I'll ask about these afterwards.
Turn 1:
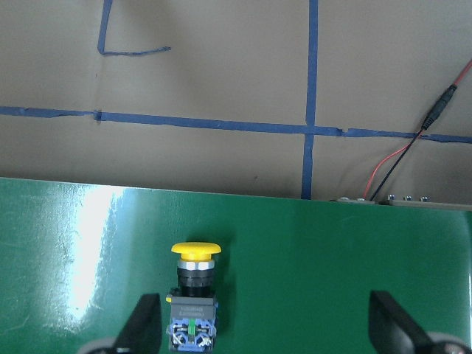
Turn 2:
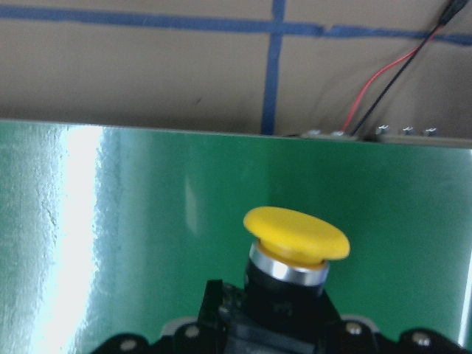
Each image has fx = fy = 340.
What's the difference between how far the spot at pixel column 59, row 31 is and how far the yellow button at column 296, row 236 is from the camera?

The spot at pixel column 59, row 31 sits deeper in the scene than the yellow button at column 296, row 236, by 13.1cm.

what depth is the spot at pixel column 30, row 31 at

The spot at pixel column 30, row 31 is at a depth of 26.0cm.

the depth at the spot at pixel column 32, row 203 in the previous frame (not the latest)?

The spot at pixel column 32, row 203 in the previous frame (not the latest) is at a depth of 29.7cm.

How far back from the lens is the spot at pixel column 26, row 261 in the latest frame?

Seen from the camera, the spot at pixel column 26, row 261 in the latest frame lies at a depth of 20.7cm.

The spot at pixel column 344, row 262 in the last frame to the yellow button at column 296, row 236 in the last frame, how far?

Straight-line distance, the spot at pixel column 344, row 262 in the last frame to the yellow button at column 296, row 236 in the last frame: 9.2cm.

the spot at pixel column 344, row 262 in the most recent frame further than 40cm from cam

no

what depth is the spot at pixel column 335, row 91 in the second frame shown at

The distance between the lens and the spot at pixel column 335, row 91 in the second frame shown is 26.4cm.

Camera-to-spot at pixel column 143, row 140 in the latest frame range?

Along the camera's viewing axis, the spot at pixel column 143, row 140 in the latest frame is 19.8cm out.

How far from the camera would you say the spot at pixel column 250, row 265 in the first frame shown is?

The spot at pixel column 250, row 265 in the first frame shown appears at a camera distance of 28.6cm.

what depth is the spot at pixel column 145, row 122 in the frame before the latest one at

The picture puts the spot at pixel column 145, row 122 in the frame before the latest one at a depth of 37.9cm.

